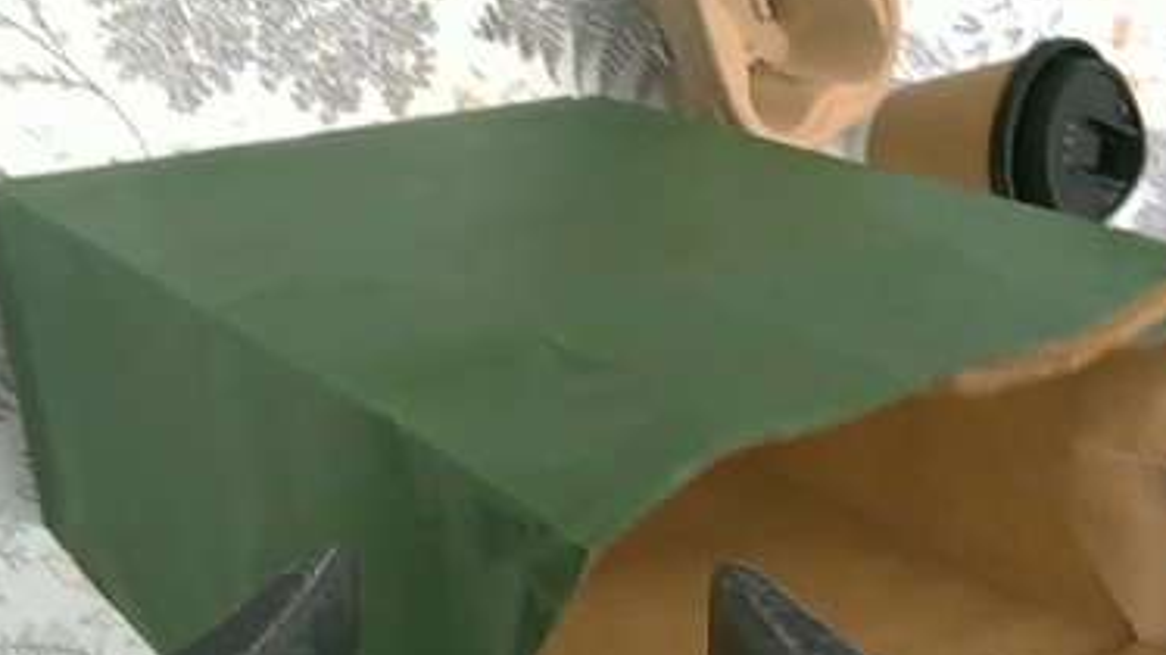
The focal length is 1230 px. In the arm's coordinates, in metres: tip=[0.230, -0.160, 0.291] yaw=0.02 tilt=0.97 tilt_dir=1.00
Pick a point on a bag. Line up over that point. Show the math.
Bag: at (553, 360)
Where the gripper would land: (503, 575)
Gap right in the image ≈ 0.035 m
Gap up in the image ≈ 0.023 m
Image right, in the arm's axes = (cos(yaw), sin(yaw)) = (cos(0.02), sin(0.02)) = (1.000, 0.020)
Image up, in the arm's axes = (-sin(yaw), cos(yaw)) = (-0.020, 1.000)
Move = gap right × image right + gap up × image up = 0.035 × (1.000, 0.020) + 0.023 × (-0.020, 1.000) = (0.035, 0.024) m
Goal = tip + move = (0.230, -0.160) + (0.035, 0.024) = (0.265, -0.136) m
Distance to move = √(0.035² + 0.024²) = 0.042 m
Lined up before the move (within 0.02 m)? 0.042 ≥ 0.02, so no
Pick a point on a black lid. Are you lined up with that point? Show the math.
Black lid: at (1067, 129)
Where the gripper would land: (503, 575)
Gap right in the image ≈ 0.395 m
Gap up in the image ≈ 0.099 m
Image right, in the arm's axes = (cos(yaw), sin(yaw)) = (cos(0.02), sin(0.02)) = (1.000, 0.020)
Image up, in the arm's axes = (-sin(yaw), cos(yaw)) = (-0.020, 1.000)
Move = gap right × image right + gap up × image up = 0.395 × (1.000, 0.020) + 0.099 × (-0.020, 1.000) = (0.393, 0.107) m
Goal = tip + move = (0.230, -0.160) + (0.393, 0.107) = (0.623, -0.053) m
Distance to move = √(0.393² + 0.107²) = 0.407 m
Lined up (within 0.02 m)? 0.407 ≥ 0.02, so no
